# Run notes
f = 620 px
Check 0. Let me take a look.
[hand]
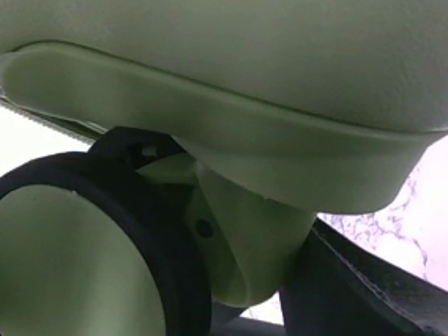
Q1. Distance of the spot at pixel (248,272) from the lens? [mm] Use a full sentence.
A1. From the lens, the spot at pixel (248,272) is about 117 mm away.

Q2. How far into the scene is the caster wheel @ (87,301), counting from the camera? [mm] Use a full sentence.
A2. The z-distance from the camera to the caster wheel @ (87,301) is 112 mm.

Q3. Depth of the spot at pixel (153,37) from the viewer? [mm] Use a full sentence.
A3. The spot at pixel (153,37) sits 75 mm from the camera.

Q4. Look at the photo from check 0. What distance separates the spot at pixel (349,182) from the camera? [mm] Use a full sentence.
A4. The spot at pixel (349,182) is at a depth of 93 mm.

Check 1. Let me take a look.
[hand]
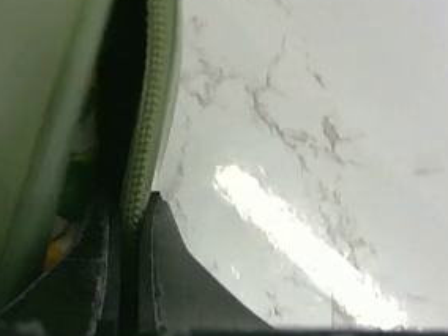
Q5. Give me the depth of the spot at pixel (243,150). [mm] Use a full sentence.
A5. The camera sees the spot at pixel (243,150) at a depth of 253 mm.

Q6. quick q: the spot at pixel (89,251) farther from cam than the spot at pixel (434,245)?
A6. no

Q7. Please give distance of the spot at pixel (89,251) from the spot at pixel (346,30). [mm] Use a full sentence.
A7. The spot at pixel (346,30) lies at a distance from the spot at pixel (89,251) of about 180 mm.

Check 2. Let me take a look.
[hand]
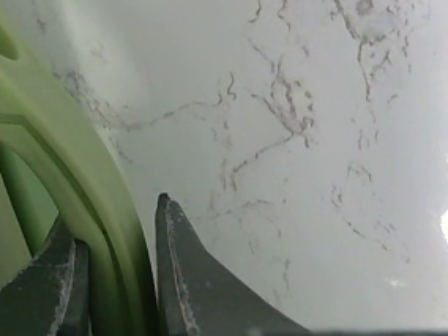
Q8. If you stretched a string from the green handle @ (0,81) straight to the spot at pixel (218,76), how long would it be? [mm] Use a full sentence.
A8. In the real scene, the green handle @ (0,81) and the spot at pixel (218,76) are separated by 85 mm, point to point.

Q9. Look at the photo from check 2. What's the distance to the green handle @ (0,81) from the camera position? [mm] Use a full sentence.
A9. The image puts the green handle @ (0,81) at a depth of 100 mm.

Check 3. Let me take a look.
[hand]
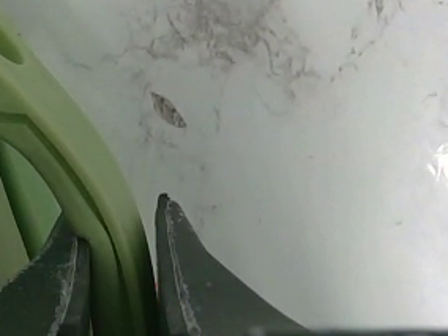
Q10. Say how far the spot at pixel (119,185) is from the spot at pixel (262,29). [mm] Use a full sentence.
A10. distance from the spot at pixel (119,185) to the spot at pixel (262,29) is roughly 80 mm

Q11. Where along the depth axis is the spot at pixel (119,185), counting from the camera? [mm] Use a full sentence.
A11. The spot at pixel (119,185) has a depth from the camera of 118 mm.

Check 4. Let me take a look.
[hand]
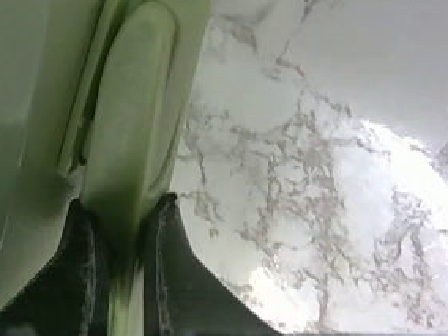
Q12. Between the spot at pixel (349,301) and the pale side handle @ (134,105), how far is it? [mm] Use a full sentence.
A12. The spot at pixel (349,301) lies at a distance from the pale side handle @ (134,105) of about 108 mm.

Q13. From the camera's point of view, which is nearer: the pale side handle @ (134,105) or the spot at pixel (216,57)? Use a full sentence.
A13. For the pale side handle @ (134,105) versus the spot at pixel (216,57), closer to the camera is the pale side handle @ (134,105).

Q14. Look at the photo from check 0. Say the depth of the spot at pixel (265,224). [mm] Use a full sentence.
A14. The spot at pixel (265,224) is at a depth of 114 mm.

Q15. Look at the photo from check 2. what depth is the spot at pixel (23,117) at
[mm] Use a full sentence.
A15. Looking through the camera, the spot at pixel (23,117) is about 102 mm away.

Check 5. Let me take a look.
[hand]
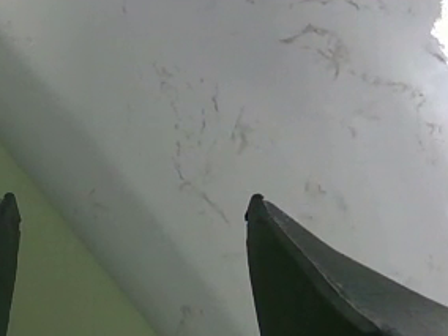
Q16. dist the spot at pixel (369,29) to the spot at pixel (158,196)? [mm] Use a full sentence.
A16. From the spot at pixel (369,29) to the spot at pixel (158,196) it is 94 mm.

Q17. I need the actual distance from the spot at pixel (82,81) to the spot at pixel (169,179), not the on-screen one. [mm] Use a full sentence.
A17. The actual distance between the spot at pixel (82,81) and the spot at pixel (169,179) is close to 47 mm.

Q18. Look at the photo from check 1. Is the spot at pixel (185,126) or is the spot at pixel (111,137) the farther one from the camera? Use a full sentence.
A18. Of the spot at pixel (185,126) and the spot at pixel (111,137), the one with the larger depth is the spot at pixel (185,126).

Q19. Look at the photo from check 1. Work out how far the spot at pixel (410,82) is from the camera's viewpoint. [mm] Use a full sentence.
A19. Measured from the camera, the spot at pixel (410,82) is 259 mm away.

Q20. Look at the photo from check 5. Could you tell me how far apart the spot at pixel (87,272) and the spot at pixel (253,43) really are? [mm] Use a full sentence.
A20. As the crow flies, the spot at pixel (87,272) to the spot at pixel (253,43) is 101 mm.

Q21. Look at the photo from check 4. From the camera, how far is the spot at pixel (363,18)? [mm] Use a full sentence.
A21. The spot at pixel (363,18) lies at roughly 167 mm from the camera.

